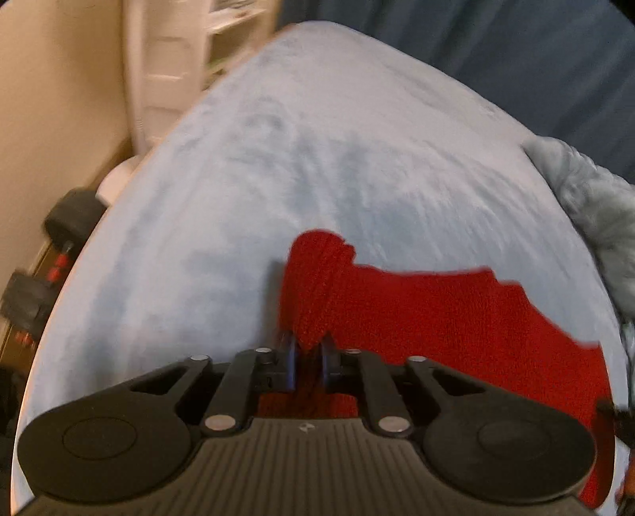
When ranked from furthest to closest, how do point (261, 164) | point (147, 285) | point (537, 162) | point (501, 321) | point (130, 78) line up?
point (537, 162), point (130, 78), point (261, 164), point (501, 321), point (147, 285)

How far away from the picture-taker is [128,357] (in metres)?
0.168

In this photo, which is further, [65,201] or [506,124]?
[506,124]

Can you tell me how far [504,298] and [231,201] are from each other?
0.288 meters

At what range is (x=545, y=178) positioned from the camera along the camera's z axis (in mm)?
657

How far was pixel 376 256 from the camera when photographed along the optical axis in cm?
27.9

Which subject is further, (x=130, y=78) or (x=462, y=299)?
(x=130, y=78)

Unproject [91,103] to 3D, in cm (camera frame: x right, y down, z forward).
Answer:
(-56.1, -41.9, 51.7)

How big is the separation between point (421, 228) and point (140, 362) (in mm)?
310

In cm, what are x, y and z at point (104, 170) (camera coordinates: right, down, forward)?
(-62.2, -29.1, 70.4)

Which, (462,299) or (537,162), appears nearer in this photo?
(462,299)

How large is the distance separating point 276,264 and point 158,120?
2.575 ft

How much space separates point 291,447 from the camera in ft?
0.174

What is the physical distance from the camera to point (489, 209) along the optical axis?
409mm

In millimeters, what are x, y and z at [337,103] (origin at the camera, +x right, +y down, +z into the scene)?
(47, -269, 434)

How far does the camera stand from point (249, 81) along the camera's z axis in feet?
1.294

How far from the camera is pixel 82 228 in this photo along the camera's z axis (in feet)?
1.588

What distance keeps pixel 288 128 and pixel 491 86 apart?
1.054m

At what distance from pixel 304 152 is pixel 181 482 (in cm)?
33.7

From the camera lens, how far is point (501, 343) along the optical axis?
0.223 m

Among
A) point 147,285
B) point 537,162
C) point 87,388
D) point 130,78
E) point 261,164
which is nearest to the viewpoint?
point 87,388

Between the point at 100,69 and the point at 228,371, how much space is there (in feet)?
2.741

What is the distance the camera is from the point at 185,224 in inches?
9.27
